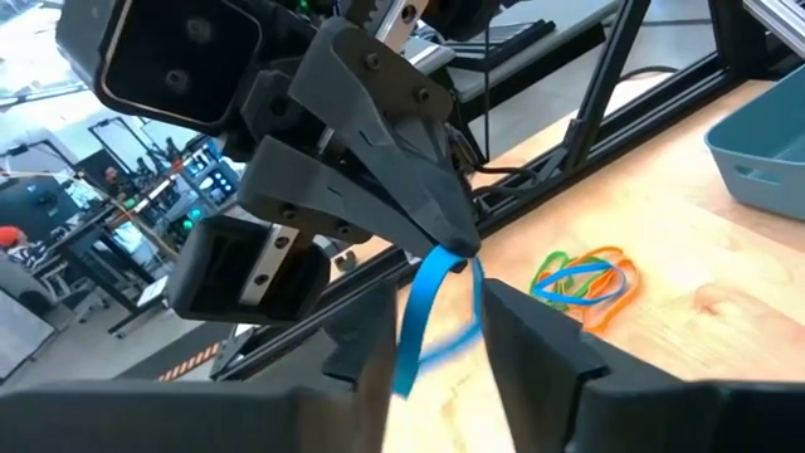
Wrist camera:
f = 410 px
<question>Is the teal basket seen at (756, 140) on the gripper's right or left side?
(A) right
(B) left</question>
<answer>(A) right</answer>
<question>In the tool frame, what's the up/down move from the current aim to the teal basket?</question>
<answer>up 1.1 cm</answer>
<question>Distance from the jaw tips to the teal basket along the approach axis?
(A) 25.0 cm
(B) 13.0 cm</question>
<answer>(A) 25.0 cm</answer>
